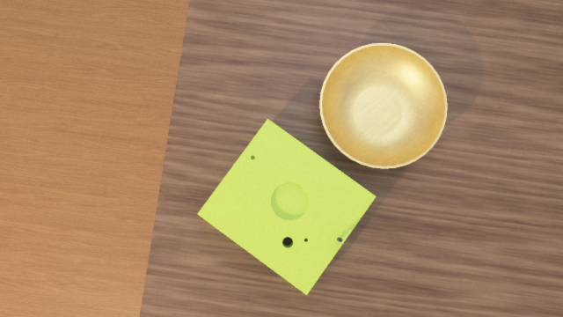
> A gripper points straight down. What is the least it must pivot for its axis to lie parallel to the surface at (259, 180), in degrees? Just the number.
90
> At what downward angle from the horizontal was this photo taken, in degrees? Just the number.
84
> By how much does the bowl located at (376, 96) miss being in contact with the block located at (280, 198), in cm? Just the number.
2.1
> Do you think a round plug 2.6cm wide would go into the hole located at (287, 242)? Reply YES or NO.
NO.
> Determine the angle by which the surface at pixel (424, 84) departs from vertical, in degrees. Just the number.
41
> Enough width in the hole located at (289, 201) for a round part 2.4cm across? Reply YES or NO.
YES.
